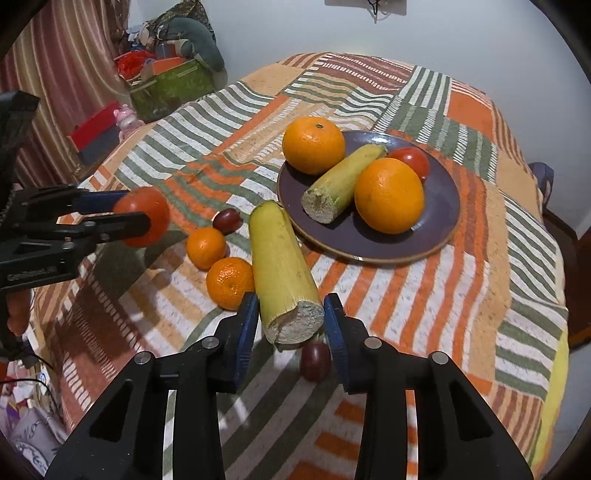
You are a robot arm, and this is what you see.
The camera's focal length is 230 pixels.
Prompt: Roughly how far is pixel (341, 291) from pixel (220, 78) in the actual scene in cm?
Response: About 169.1 cm

Prompt: Quick one: how much further out is pixel (220, 78) than pixel (412, 326) in cm?
Response: About 109.6 cm

Prompt: Depth to pixel (332, 353), please. Report lengths in cm.
Response: About 8.4 cm

Prompt: depth from camera for pixel (414, 332)
Report lengths in cm.
Response: About 13.6 cm

